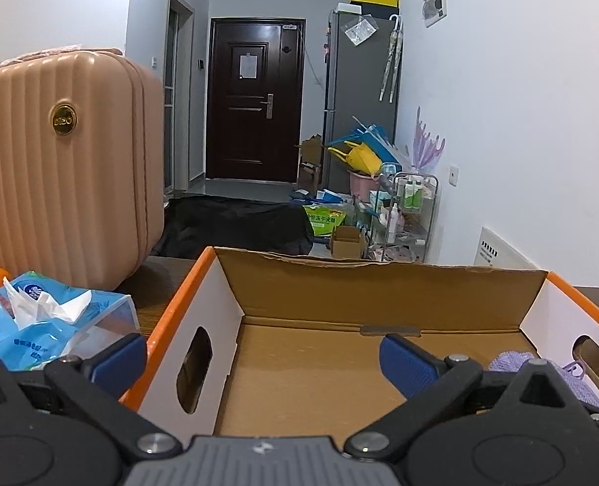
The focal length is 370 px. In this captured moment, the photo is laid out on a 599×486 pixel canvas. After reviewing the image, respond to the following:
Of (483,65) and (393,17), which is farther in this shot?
(393,17)

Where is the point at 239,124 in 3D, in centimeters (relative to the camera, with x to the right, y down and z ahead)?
(-75.4, -152.4, 448.1)

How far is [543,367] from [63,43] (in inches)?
121.18

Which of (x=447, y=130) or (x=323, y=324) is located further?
(x=447, y=130)

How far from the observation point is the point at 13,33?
1.931m

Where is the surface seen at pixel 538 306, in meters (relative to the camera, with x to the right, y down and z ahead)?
(0.246, 0.063, 0.311)

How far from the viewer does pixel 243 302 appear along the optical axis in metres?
0.314

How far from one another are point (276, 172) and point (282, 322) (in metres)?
4.492

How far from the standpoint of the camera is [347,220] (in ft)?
8.516

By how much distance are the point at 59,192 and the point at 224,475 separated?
0.306 meters

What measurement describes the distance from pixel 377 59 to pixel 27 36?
112.08 inches

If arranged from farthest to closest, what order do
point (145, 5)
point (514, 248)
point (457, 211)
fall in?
point (145, 5) > point (457, 211) > point (514, 248)

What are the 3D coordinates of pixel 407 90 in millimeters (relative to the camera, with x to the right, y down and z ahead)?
(817, -1127, 2465)

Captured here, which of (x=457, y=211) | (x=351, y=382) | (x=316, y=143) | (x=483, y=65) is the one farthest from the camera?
(x=316, y=143)

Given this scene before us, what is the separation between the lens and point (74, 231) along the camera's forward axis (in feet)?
0.922

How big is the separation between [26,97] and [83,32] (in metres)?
2.634

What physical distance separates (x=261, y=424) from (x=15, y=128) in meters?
0.321

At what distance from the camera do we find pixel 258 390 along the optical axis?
9.49 inches

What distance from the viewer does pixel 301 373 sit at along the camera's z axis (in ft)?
0.869

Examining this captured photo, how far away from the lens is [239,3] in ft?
12.696

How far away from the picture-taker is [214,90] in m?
4.320

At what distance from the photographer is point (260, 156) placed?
181.78 inches
